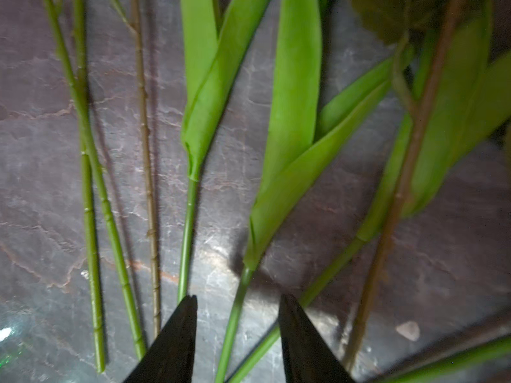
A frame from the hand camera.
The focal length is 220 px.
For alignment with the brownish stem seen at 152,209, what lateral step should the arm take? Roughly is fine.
Left: 2 inches.
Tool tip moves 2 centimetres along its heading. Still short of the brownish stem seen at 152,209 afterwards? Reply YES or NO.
YES.
